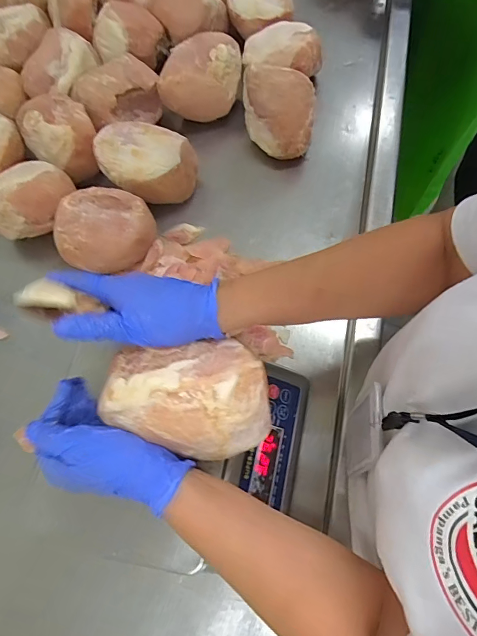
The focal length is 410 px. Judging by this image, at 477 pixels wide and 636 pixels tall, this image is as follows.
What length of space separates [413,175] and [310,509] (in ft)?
3.144

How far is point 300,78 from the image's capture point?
616 millimetres

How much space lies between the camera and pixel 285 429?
477 mm

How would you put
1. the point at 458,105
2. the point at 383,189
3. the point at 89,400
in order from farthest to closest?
the point at 458,105 → the point at 383,189 → the point at 89,400

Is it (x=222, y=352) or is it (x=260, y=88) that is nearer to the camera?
(x=222, y=352)

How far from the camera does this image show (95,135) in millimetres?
647

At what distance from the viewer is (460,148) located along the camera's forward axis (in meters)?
1.069

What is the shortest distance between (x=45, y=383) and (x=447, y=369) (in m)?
0.553

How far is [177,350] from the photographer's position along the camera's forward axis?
362 millimetres

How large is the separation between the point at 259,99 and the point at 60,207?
13.02 inches

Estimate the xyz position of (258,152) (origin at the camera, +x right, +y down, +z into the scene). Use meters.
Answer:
(0.036, -0.282, 0.699)

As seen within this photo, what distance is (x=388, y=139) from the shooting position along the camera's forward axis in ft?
2.087

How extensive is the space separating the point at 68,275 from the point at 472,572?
0.368m

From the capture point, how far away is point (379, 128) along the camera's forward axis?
0.666 meters

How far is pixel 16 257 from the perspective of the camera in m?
0.705

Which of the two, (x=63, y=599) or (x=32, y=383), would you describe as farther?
(x=32, y=383)

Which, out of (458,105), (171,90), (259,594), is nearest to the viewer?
(259,594)

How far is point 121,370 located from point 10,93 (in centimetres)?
61.9

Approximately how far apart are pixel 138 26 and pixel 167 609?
2.891 feet

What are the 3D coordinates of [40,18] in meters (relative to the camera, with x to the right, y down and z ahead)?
(-0.349, -0.533, 0.762)

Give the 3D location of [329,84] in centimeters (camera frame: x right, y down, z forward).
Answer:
(17.5, -44.5, 77.4)

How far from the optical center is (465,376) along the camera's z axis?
22.9 cm
